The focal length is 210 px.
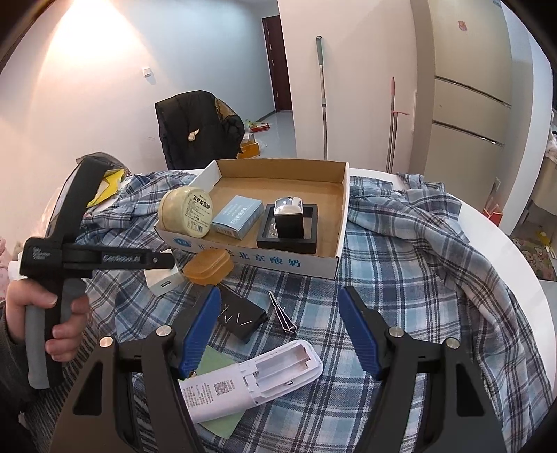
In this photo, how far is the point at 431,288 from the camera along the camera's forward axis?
0.184m

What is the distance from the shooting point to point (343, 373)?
5.69 inches

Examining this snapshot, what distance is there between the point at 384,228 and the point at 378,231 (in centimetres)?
1.1

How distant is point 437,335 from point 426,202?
18.6cm

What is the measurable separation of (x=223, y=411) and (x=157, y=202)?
0.365 metres

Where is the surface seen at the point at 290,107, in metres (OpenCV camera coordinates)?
(0.251, -2.519, 3.801)

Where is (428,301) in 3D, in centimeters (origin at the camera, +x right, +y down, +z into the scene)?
(15.8, 7.2, 17.5)

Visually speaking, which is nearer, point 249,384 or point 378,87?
point 249,384

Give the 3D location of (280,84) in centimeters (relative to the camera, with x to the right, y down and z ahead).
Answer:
(4.6, -292.8, 351.7)

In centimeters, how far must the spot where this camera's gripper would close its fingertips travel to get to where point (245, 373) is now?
7.5

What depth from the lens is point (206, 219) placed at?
10.73 inches

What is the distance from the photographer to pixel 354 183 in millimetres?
337

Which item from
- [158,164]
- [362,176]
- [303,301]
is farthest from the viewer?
[158,164]

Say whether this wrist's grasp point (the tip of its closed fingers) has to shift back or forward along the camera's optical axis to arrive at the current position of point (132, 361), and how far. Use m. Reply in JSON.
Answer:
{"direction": "back", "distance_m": 0.071}

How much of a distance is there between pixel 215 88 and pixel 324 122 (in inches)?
69.18

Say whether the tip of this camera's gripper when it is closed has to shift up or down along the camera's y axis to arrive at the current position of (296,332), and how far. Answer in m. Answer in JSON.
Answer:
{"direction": "down", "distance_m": 0.055}

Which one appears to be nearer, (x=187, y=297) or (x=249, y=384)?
(x=249, y=384)

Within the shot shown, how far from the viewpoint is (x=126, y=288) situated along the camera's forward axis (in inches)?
9.00

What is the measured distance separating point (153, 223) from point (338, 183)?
0.322 metres

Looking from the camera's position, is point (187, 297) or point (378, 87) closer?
point (187, 297)

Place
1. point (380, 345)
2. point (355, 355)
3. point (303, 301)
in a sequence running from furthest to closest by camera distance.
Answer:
point (303, 301) → point (355, 355) → point (380, 345)

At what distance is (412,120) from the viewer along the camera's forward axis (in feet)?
3.747

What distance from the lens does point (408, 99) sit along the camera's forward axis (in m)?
1.058

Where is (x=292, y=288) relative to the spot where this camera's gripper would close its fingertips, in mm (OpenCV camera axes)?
(14, 21, 87)

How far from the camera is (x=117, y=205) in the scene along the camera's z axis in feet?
1.181

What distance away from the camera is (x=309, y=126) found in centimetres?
150.7

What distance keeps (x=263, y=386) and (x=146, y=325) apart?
0.500 ft
